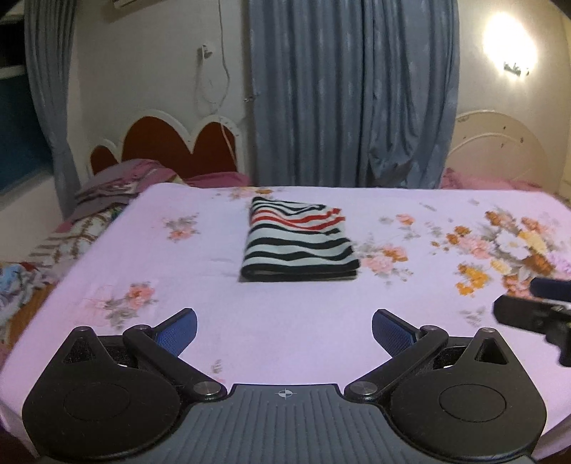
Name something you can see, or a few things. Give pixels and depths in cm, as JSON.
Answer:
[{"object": "folded striped garment", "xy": [298, 246], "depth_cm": 54.9}, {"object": "floral bed", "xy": [178, 296], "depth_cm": 43.6}]

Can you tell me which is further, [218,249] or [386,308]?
[218,249]

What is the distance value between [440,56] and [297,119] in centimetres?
118.7

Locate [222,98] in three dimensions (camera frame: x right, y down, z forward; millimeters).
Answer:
(-433, -1018, 1598)

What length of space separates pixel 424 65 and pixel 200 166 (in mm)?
1754

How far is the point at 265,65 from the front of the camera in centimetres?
144.5

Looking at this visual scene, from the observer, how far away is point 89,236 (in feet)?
3.739

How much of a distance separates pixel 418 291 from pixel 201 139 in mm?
1731

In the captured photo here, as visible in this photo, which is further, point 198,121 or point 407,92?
point 198,121

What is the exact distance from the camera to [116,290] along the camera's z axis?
444 millimetres

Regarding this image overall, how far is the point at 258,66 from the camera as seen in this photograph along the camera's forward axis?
143.9cm

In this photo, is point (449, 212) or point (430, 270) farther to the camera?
point (449, 212)

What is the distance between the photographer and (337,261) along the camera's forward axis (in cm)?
50.0

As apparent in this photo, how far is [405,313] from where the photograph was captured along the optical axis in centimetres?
39.2

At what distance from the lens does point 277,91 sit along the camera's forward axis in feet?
5.023

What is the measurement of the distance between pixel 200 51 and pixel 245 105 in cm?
53.5

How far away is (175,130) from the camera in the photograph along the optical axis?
5.442 ft

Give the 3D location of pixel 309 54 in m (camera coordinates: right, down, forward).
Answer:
(0.155, -1.256, 1.412)
